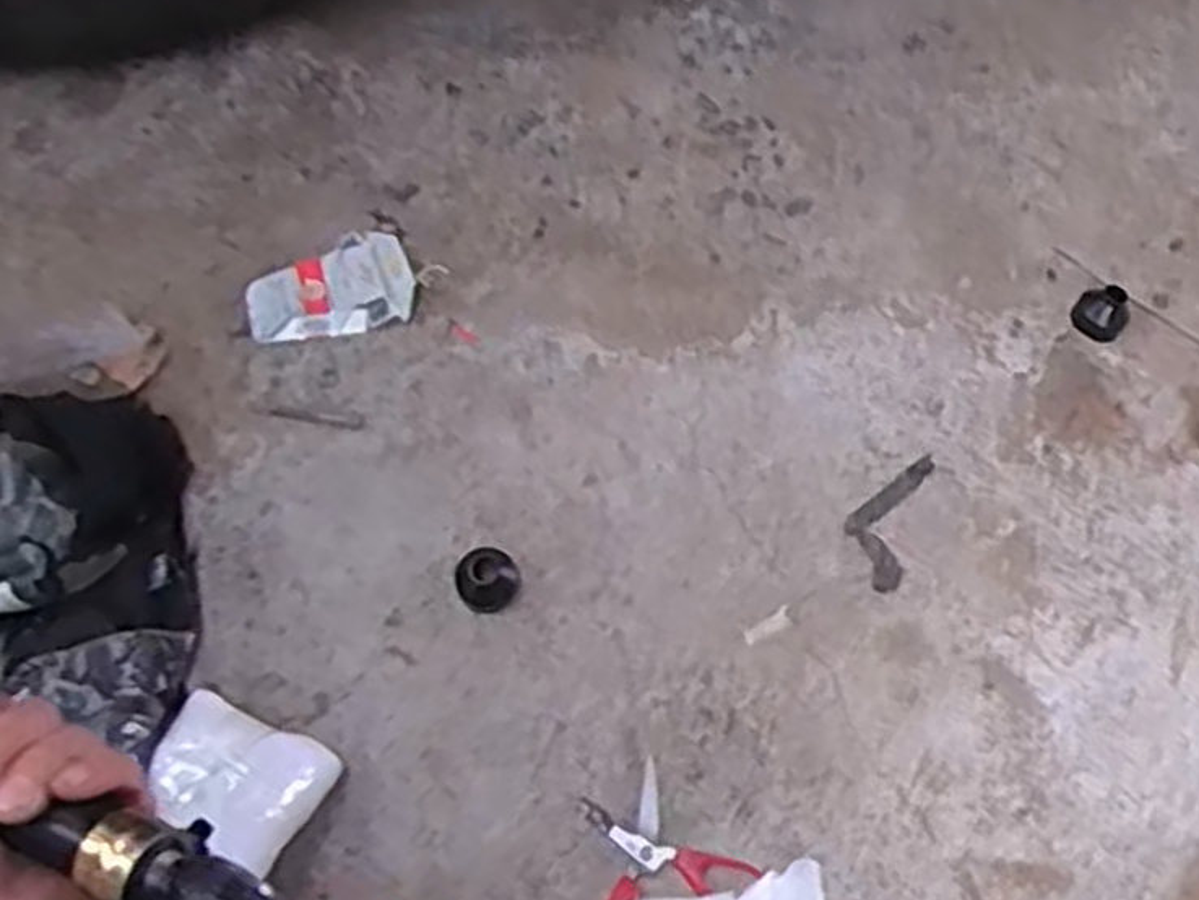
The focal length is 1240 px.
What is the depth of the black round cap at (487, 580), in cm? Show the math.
Edges: (487, 546), (487, 616)
Physical size ≈ 5.0 cm
Size in the image = 616 - 546 = 70 px
Distance from the camera = focal length * physical size / size in the image = 1240 * 5.0 / 70 = 88.6 cm
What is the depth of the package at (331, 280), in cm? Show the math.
Edges: (246, 318), (413, 268)
Physical size ≈ 13.5 cm
Size in the image = sqrt((413 - 246)^2 + (318 - 268)^2) = 174 px
Distance from the camera = focal length * physical size / size in the image = 1240 * 13.5 / 174 = 96.2 cm
